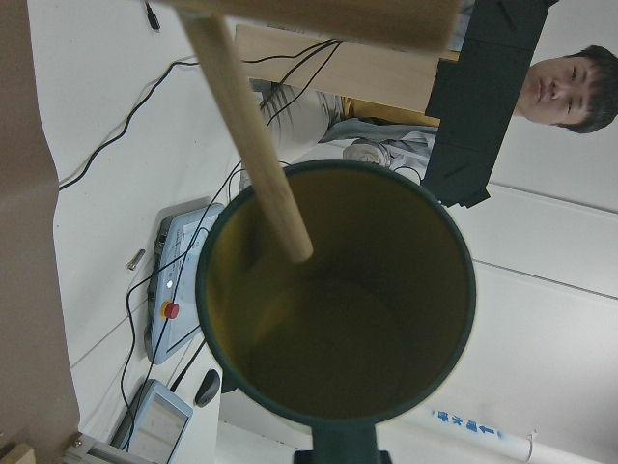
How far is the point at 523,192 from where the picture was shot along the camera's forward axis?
85.11 inches

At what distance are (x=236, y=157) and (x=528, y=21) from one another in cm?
64.0

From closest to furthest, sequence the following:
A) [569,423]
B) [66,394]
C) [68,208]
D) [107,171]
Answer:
[66,394] → [68,208] → [107,171] → [569,423]

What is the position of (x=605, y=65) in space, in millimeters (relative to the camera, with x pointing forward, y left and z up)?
(1172, -779, 445)

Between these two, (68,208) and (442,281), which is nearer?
(442,281)

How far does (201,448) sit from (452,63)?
4.192 feet

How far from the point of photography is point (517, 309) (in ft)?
7.90

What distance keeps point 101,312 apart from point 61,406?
23.2 cm

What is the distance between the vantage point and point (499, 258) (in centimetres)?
232.8

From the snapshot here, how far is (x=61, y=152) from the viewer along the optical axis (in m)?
0.53

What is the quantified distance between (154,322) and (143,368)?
0.417ft

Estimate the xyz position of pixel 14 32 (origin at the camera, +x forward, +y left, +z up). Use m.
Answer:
(0.314, 0.207, 0.142)

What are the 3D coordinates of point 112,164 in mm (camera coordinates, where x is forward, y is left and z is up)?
(625, 274, 97)

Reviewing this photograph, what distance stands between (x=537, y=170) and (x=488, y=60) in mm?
1510

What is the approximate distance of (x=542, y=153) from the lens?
81.22 inches

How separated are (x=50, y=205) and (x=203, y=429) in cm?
116.1

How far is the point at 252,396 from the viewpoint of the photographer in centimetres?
10.9

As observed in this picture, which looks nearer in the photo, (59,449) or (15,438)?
(15,438)

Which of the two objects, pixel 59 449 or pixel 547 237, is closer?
pixel 59 449

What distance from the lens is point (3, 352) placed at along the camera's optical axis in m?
0.38

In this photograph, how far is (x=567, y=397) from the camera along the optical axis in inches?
99.55

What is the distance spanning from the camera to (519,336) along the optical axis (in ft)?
8.10

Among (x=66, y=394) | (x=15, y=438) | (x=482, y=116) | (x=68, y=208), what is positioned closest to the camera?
(x=15, y=438)
